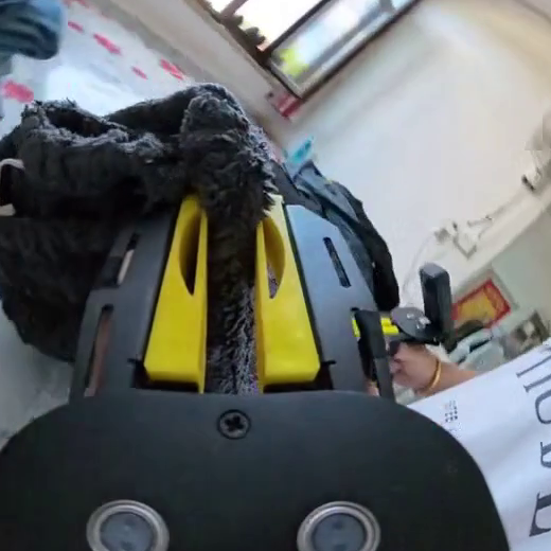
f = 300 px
The camera is separated from the spot at [341, 83] by 6.9 feet.
Depth comparison of the spot at [263, 120] and the spot at [397, 199]: the farther is the spot at [263, 120].
The spot at [318, 24] lies at a distance from the spot at [263, 120] of about 3.3 feet.
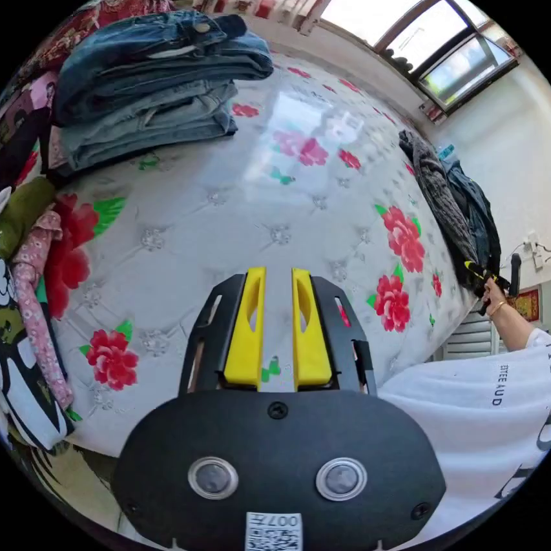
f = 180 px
The camera is separated from the spot at [420, 265] by 1.4 feet.
Depth comparison of the spot at [168, 247] and the spot at [192, 165]: the farther is the spot at [192, 165].
The spot at [176, 220] lies at a distance from the spot at [163, 328] of about 0.5 feet.
